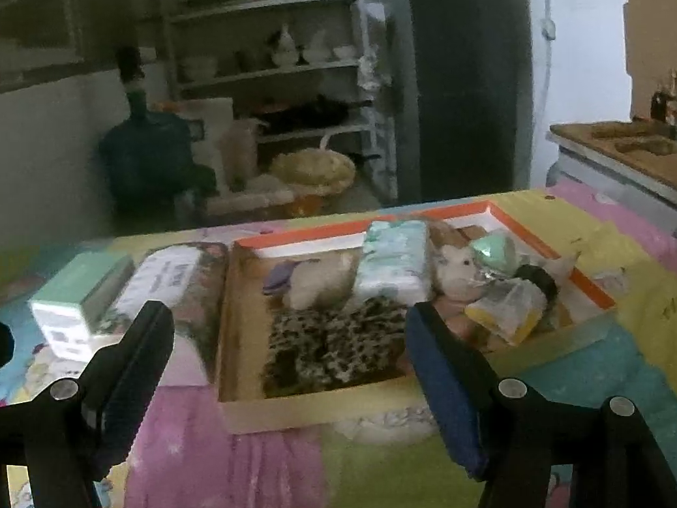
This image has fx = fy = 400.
depth to the leopard-print cloth near (334,342) (cm):
26
nearest to cam (the white plush near (321,283)|the orange-rimmed tray near (301,241)):
white plush
distance between the orange-rimmed tray near (301,241) and the leopard-print cloth near (334,342) (cm):
17
the pale tissue pack near (396,261) breadth (cm):
6
